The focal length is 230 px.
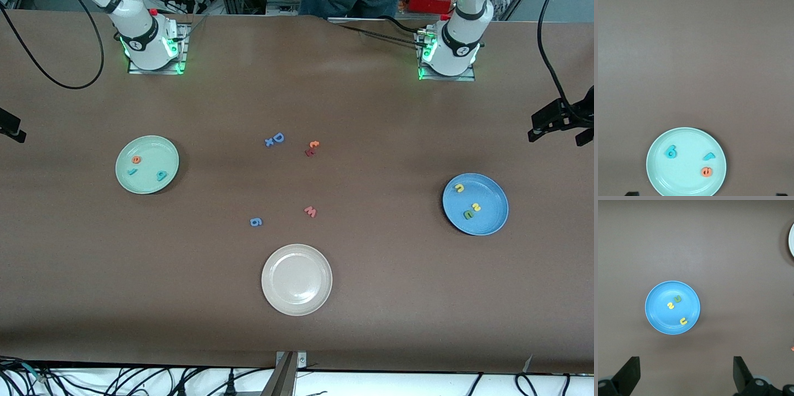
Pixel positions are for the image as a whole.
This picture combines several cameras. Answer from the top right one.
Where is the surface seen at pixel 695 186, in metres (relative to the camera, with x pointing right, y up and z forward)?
(-0.002, -0.229, 0.583)

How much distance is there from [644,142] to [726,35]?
33.6cm

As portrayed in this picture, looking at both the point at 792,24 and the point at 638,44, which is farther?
the point at 638,44

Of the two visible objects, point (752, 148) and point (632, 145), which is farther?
point (632, 145)

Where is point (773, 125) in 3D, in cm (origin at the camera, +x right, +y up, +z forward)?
(19.2, -6.7, 54.8)

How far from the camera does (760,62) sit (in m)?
0.544

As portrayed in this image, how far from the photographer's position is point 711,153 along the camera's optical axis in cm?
56.7

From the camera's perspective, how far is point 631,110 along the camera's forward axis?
0.598 meters

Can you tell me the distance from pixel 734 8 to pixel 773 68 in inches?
6.56

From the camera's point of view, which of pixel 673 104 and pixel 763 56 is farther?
pixel 673 104

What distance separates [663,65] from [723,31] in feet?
0.539

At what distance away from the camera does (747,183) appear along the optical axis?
22.30 inches

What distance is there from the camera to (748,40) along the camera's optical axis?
1.788ft

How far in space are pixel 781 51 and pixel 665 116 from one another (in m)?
0.325

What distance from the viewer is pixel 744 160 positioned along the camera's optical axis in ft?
1.851

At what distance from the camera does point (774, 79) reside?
54.1 cm

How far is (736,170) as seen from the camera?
1.866ft
